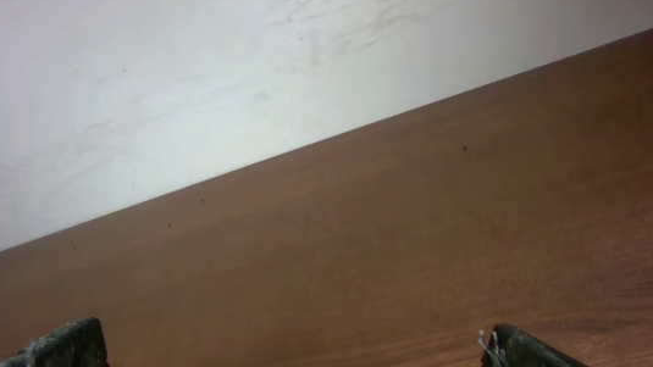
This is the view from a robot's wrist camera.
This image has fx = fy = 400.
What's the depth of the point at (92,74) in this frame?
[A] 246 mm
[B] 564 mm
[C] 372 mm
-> [B] 564 mm
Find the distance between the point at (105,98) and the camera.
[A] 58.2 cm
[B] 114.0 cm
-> [A] 58.2 cm
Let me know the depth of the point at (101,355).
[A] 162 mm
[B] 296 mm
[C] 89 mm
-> [C] 89 mm
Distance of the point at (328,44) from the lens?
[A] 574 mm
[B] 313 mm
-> [A] 574 mm
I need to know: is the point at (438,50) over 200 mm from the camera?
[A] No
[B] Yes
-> [B] Yes
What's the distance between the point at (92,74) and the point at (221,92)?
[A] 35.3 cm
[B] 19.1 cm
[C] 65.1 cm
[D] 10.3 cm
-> [B] 19.1 cm
